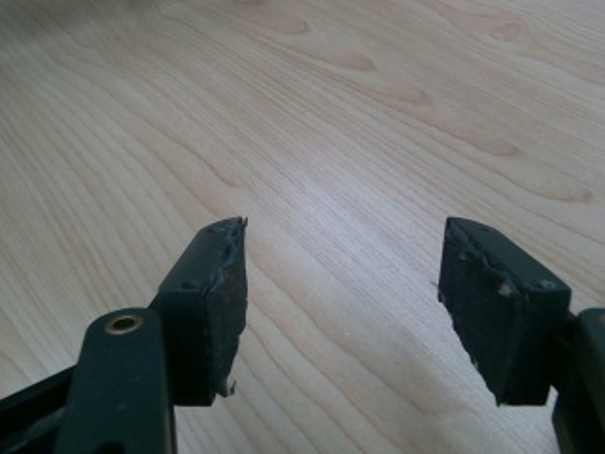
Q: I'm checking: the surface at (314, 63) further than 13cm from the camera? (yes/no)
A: yes
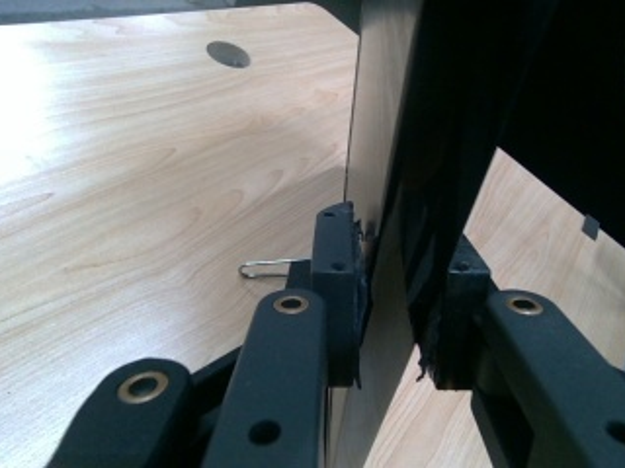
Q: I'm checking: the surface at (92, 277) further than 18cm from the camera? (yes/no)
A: yes
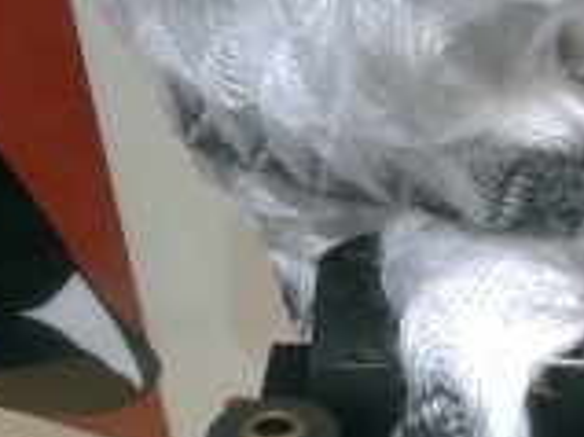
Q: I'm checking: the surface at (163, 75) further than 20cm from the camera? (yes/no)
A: no
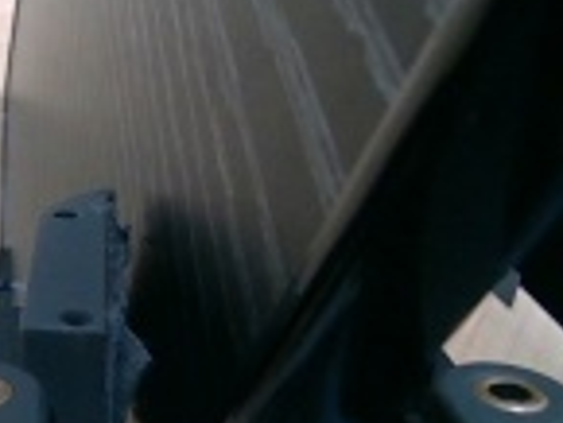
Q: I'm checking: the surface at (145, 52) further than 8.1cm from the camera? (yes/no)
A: yes
